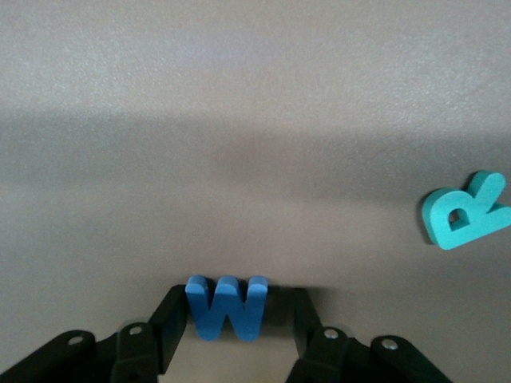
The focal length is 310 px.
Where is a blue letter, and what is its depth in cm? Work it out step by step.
Location: (245, 315)
Edge pixels: (190, 307), (263, 308)
Apparent span = √((263 − 190)² + (308 − 307)²) = 73 px
Actual span ≈ 3.4 cm
Distance from the camera = focal length × actual span ÷ apparent span = 310 × 3.4 ÷ 73 = 14.4 cm
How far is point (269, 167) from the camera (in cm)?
13.6
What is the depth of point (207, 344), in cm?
15.8
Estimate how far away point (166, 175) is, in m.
0.139
